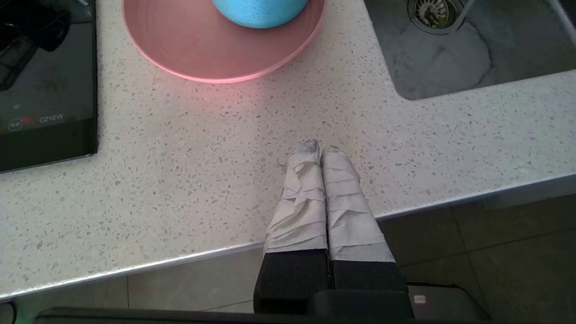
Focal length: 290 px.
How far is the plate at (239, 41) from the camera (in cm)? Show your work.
True size ≈ 16.6 cm
Edges: (133, 41), (310, 41)
Size in the image = 310 − 133 = 177 px
Distance from the camera = focal length × true size ÷ size in the image = 290 × 16.6 ÷ 177 = 27.2 cm
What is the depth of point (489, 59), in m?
0.30
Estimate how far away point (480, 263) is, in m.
1.11
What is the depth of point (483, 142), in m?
0.28
